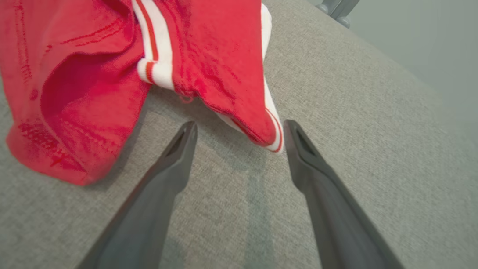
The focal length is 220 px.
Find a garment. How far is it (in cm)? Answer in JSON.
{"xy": [72, 44], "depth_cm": 9.7}
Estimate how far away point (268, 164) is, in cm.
12.8
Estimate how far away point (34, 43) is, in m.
0.123
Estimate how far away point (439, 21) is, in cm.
41.9
